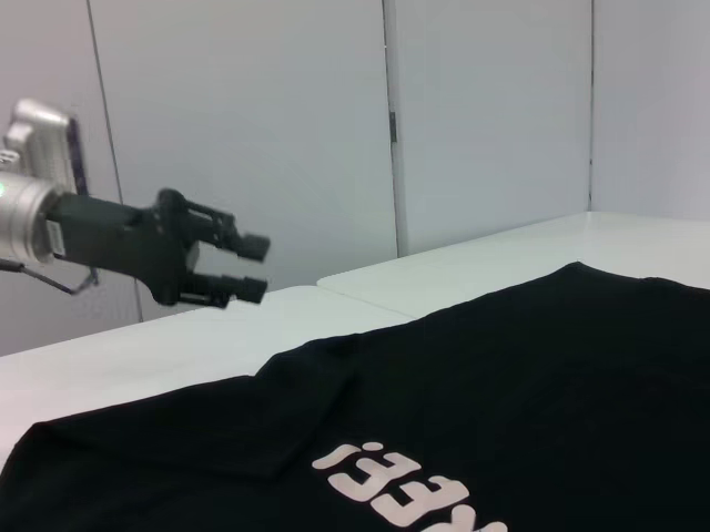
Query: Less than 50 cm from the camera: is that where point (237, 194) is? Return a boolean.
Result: false
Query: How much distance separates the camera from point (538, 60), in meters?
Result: 1.084 m
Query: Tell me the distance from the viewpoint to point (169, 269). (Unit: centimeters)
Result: 48.5 cm
